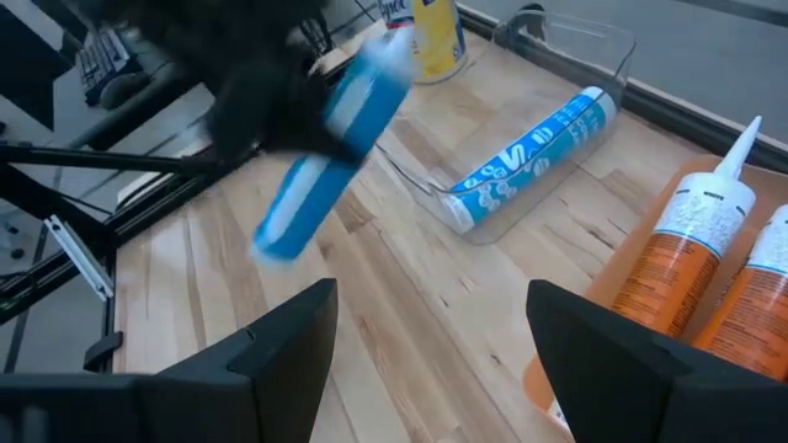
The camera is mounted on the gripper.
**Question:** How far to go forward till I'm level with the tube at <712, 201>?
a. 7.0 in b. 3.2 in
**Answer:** a.

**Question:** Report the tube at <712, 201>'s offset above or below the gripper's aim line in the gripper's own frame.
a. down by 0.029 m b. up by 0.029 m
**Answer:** a.

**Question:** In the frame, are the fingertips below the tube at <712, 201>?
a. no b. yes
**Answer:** b.

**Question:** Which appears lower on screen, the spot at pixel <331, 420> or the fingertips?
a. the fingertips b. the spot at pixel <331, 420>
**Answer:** b.

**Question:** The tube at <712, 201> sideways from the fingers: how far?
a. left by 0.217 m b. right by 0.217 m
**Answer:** b.

